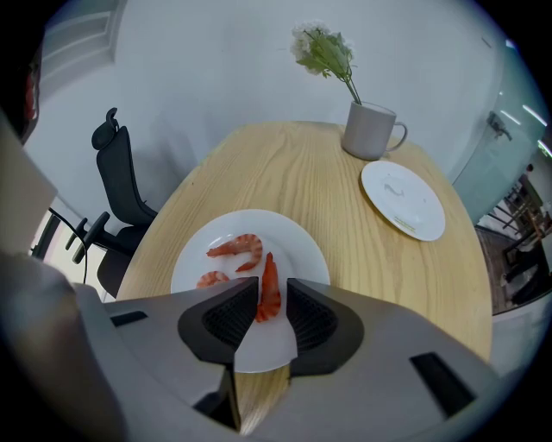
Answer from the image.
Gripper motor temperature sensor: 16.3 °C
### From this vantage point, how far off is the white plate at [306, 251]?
Looks like 12.3 centimeters.

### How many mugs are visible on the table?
One

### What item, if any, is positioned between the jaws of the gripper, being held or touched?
A shrimp

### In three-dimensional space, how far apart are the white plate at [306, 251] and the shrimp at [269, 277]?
Approximately 4.3 centimeters.

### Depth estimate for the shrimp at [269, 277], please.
Depth: 10.9 centimeters.

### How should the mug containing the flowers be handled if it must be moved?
Keep it upright and move slowly

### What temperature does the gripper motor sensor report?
16.3 °C

